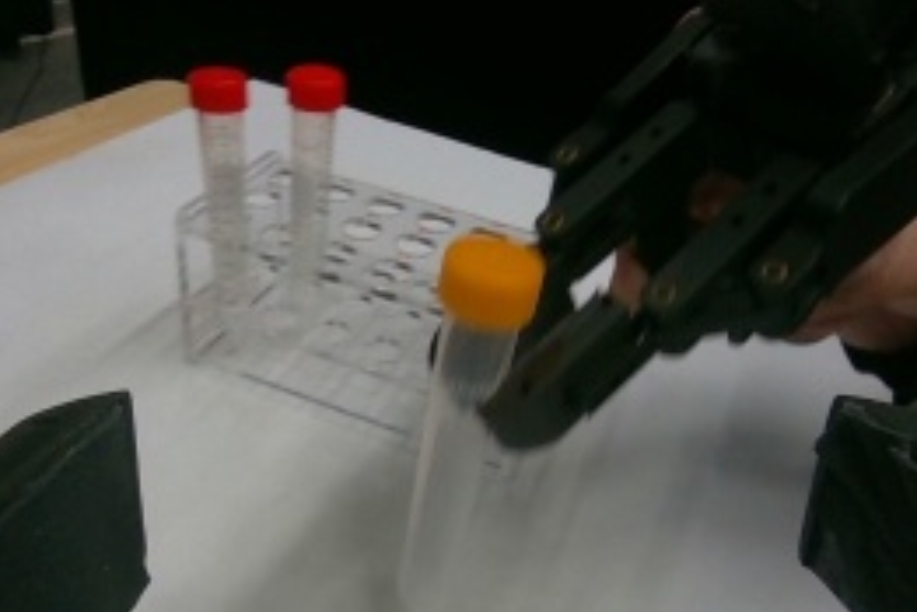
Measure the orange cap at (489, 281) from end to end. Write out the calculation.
Real span ≈ 1.9 cm
Edge pixels: (443, 270), (538, 294)
Span in pixels = √((538 - 443)² + (294 - 270)²) = 98 px
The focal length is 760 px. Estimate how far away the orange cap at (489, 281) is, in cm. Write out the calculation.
Distance from the camera = focal length × real span / span in pixels = 760 × 1.9 / 98 = 14.7 cm
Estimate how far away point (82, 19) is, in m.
1.34
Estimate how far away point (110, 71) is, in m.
1.43
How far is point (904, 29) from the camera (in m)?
0.15
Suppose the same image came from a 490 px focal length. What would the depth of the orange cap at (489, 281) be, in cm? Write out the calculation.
Distance from the camera = focal length × real span / span in pixels = 490 × 1.9 / 98 = 9.5 cm
